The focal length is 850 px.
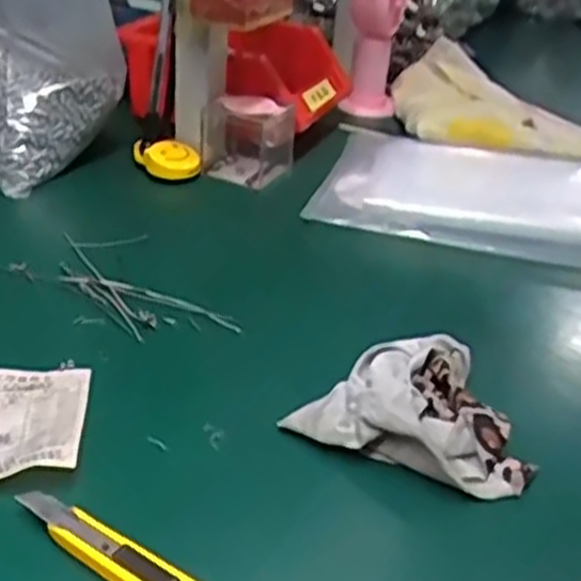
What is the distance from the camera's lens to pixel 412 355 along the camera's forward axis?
17.87 inches

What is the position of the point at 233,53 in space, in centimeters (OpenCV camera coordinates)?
(-4.8, -19.6, 71.0)

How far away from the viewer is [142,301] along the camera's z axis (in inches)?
19.88

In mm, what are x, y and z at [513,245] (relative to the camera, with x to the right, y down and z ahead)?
(152, -31, 583)

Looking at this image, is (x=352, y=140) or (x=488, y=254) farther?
(x=352, y=140)

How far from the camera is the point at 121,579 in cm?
32.0

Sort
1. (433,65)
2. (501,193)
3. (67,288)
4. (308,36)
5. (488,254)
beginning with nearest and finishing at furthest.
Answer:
(67,288) → (488,254) → (501,193) → (308,36) → (433,65)

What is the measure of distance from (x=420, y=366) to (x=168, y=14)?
372 mm

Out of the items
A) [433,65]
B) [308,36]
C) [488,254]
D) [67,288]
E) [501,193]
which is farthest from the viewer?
[433,65]

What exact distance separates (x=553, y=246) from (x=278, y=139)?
23.0 cm

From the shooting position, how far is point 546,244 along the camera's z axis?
1.932 feet

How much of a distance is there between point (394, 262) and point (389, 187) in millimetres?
123

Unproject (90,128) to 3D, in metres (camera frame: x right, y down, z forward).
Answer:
(-0.157, -0.127, 0.665)

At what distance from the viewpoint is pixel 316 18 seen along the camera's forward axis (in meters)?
0.994

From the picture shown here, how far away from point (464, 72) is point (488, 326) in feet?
1.287

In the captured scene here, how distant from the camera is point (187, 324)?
48.8cm

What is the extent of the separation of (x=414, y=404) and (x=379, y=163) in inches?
13.97

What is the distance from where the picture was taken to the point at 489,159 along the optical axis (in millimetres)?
688

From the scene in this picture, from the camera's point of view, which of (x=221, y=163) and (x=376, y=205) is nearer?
(x=376, y=205)

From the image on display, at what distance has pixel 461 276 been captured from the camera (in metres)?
0.566

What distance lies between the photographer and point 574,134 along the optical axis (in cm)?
75.6

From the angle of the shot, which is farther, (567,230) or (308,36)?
(308,36)

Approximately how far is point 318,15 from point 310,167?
1.079 feet
